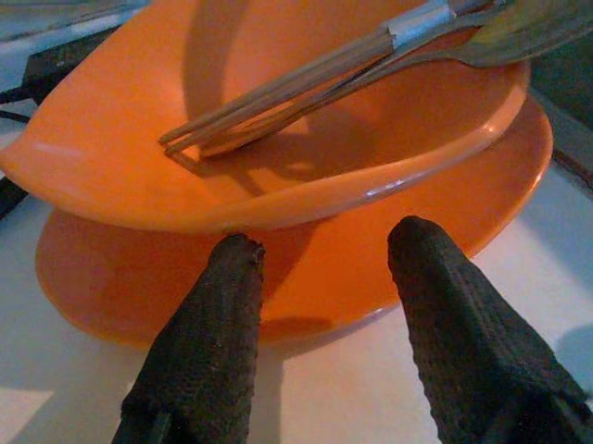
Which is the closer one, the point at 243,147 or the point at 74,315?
the point at 74,315

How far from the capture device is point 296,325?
12.9cm

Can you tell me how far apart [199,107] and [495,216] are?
15.0 cm

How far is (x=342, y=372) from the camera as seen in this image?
12.2 centimetres

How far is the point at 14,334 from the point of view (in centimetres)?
15.3

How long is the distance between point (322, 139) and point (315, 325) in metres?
0.096

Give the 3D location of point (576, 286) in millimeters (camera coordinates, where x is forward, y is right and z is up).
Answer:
(133, 99, -23)

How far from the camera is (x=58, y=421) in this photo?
0.129 meters

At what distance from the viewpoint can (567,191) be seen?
15.6cm

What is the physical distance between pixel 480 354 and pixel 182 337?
49 millimetres

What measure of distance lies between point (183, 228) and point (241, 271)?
25mm

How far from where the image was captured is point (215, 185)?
171 mm

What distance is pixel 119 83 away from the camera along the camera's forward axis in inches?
6.83

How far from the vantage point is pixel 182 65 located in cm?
19.7

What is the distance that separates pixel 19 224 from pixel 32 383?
102 millimetres

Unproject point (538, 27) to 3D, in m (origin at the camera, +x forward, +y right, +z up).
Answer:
(0.109, 0.070, 0.058)

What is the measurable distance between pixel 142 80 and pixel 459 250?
0.170 metres

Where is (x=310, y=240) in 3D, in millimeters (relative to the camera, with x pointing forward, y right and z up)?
(154, 4, -7)

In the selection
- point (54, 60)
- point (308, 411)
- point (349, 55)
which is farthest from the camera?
point (54, 60)

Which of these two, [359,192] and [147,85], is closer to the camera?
[359,192]

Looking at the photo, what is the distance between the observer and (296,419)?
4.57 inches

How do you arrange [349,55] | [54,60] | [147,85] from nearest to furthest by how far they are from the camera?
[349,55] < [147,85] < [54,60]

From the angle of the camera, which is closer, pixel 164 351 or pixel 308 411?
pixel 164 351
